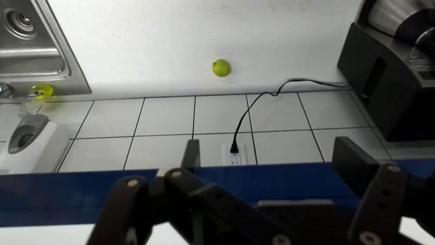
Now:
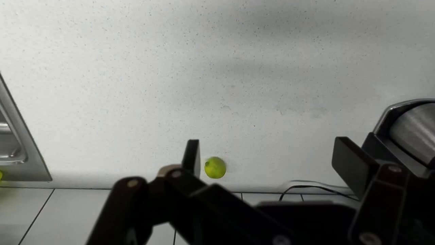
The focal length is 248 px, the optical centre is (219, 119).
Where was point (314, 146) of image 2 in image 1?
[304, 41]
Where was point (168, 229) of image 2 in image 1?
[187, 119]
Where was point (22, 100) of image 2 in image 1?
[61, 16]
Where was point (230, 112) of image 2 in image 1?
[230, 12]
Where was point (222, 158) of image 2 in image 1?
[227, 60]
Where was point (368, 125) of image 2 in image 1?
[350, 17]
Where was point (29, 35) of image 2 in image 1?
out of view
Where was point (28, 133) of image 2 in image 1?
[69, 48]
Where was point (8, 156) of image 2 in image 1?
[56, 72]
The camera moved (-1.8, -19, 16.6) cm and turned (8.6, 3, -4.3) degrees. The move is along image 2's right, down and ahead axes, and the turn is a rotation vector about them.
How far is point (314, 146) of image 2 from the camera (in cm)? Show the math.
In image 1: (304, 41)
Lens distortion: small
Without the rotation = (304, 41) rotated by (-8.6, -3, 4.3) degrees = (291, 87)
Shift in y = 87 − 146 = -59 px
Pixels from centre = 87 − 119 = -32 px
Depth = (focal length × move down − pixels from centre × move ahead) / shift = (248 × (-19) − (-32) × 16.6) / (-59) = (-4712 − (-531.2)) / (-59) = -4180.8 / (-59) = 70.9 cm
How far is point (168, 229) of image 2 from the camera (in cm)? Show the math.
In image 1: (187, 119)
Lens distortion: small
Without the rotation = (187, 119) rotated by (-8.6, -3, 4.3) degrees = (172, 154)
Shift in y = 154 − 229 = -75 px
Pixels from centre = 154 − 119 = 35 px
Depth = (focal length × move down − pixels from centre × move ahead) / shift = (248 × (-19) − 35 × 16.6) / (-75) = (-4712 − 581) / (-75) = -5293 / (-75) = 70.6 cm
